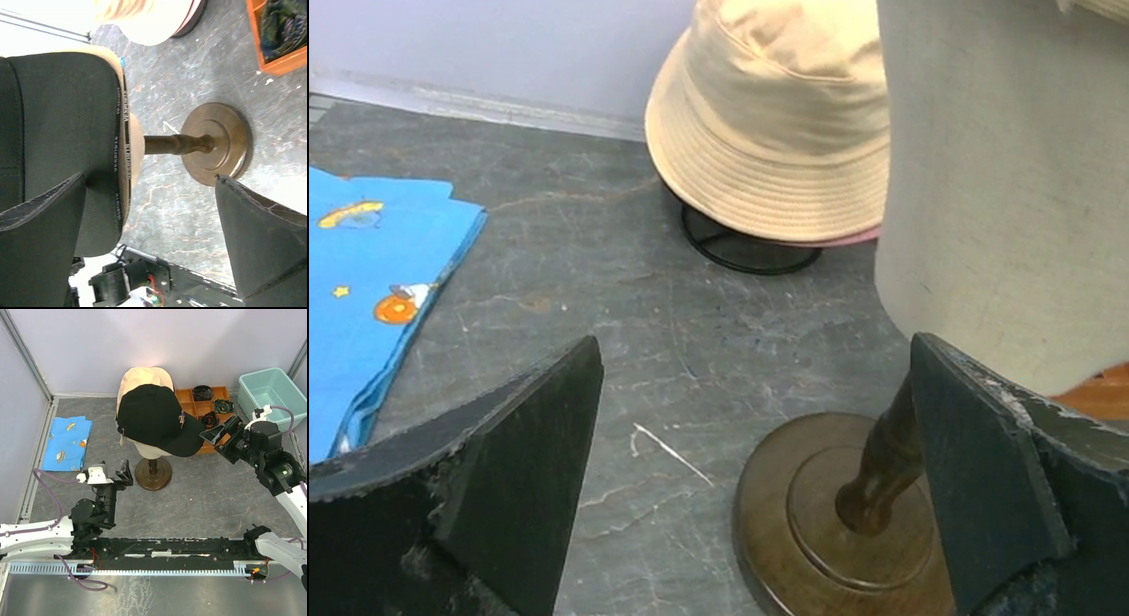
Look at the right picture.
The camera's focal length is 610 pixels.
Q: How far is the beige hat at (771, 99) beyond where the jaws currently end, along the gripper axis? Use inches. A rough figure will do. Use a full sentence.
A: Ignoring sideways offset, the beige hat at (771, 99) is ahead of the fingertips along the tool axis by 11 in.
